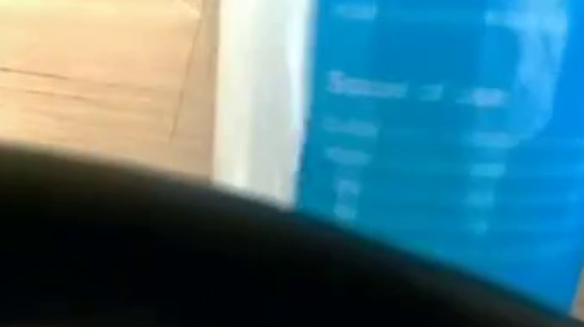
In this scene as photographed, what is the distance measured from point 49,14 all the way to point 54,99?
0.56 inches

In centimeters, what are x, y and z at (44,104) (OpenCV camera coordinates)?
(-4.5, -1.1, 9.8)

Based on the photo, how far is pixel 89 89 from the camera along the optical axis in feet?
0.322

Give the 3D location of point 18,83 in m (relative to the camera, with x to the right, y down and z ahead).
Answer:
(-0.049, -0.014, 0.097)

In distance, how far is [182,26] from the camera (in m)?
0.096

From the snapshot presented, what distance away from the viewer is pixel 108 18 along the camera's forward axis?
95 millimetres

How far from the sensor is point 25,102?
0.098 meters

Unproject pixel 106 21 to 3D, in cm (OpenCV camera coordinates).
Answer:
(-3.2, -2.4, 9.5)

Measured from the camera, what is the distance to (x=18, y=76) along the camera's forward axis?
0.319 feet

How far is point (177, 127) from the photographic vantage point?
0.100 m

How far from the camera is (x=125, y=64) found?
0.319 ft

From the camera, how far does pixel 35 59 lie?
9.7 centimetres

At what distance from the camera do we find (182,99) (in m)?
0.099
